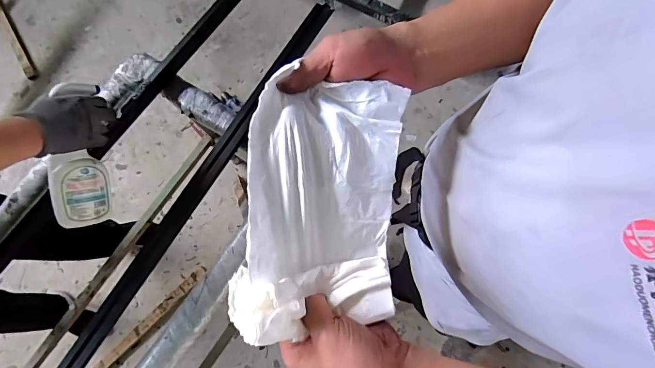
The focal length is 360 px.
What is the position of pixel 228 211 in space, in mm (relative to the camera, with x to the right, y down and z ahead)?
(-427, 120, 1563)

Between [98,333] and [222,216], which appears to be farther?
[222,216]

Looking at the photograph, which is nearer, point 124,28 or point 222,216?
point 222,216

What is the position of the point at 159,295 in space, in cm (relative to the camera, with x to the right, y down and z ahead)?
(-69.7, 46.2, 150.0)

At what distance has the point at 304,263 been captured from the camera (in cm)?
34.4

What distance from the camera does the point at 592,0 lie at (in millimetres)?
252

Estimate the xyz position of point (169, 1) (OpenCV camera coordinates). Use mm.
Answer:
(-772, -892, 1767)

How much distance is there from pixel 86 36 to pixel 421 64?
2.023 m

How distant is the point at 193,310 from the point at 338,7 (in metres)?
1.444

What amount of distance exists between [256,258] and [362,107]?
0.173 m

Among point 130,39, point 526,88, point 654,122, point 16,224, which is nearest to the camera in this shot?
point 654,122

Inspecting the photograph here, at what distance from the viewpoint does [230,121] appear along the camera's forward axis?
791mm

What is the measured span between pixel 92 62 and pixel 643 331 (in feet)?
6.862

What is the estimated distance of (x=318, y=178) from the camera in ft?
1.135

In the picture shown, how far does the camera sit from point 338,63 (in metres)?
0.327

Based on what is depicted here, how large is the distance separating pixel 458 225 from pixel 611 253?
0.554 ft

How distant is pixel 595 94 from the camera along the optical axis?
23.5 cm

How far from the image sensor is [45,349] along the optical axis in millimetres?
1170

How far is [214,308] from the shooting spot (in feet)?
2.357

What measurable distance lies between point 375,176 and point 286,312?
0.512 feet

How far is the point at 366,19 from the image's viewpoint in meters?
1.683

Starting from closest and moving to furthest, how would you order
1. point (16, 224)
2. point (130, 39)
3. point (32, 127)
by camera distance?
1. point (32, 127)
2. point (16, 224)
3. point (130, 39)

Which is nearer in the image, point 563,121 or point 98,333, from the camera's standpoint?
point 563,121
